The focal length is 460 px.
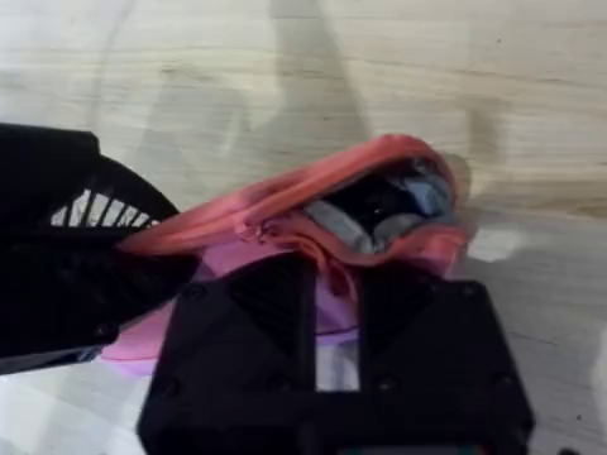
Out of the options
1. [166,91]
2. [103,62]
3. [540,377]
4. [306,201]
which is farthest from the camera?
[103,62]

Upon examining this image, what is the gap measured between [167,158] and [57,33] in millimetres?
147

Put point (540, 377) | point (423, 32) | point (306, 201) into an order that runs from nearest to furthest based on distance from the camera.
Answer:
point (306, 201)
point (540, 377)
point (423, 32)

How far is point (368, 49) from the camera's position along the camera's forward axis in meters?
0.25

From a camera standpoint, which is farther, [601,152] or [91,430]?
[91,430]

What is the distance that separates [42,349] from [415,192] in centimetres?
15.1

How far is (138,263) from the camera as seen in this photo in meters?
0.20

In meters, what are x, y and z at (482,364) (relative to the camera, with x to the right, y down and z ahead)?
(0.043, 0.033, 0.110)

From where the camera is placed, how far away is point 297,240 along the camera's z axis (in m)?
0.19

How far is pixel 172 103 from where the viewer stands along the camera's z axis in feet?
1.01

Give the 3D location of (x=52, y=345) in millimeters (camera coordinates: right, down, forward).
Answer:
(-81, 38, 156)

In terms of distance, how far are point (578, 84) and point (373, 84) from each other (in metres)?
0.10

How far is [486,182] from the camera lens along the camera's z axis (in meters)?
0.23

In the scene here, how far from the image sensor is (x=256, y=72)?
0.931 feet

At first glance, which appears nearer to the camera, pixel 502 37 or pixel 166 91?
pixel 502 37

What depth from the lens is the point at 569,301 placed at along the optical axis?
8.22 inches

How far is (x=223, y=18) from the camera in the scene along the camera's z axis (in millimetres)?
295

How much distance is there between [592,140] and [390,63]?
0.11 metres

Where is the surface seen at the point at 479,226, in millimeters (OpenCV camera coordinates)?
(88, 0, 226)

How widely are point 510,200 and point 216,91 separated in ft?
0.61

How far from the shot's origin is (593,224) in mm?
206

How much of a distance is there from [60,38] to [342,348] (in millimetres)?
309

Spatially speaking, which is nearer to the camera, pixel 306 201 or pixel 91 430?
pixel 306 201
